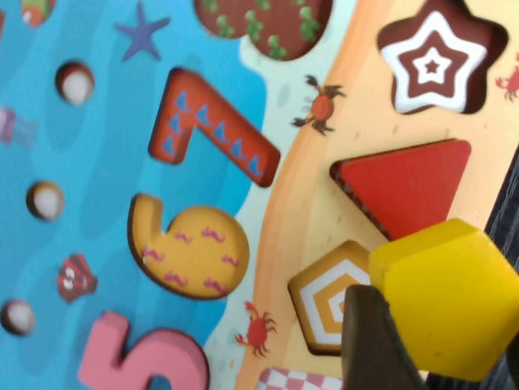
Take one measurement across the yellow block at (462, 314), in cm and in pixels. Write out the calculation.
Physical size: about 3.6 cm
Edges: (419, 232), (491, 367)
Size in pixels = sqrt((491 - 419)^2 + (367 - 232)^2) = 153 px
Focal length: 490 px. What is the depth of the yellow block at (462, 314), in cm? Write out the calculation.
Depth = focal length * physical size / size in pixels = 490 * 3.6 / 153 = 11.5 cm
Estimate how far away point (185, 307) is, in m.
0.16
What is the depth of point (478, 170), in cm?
15.0
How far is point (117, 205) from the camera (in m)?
0.16
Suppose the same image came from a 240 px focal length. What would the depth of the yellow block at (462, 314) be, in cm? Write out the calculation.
Depth = focal length * physical size / size in pixels = 240 * 3.6 / 153 = 5.6 cm
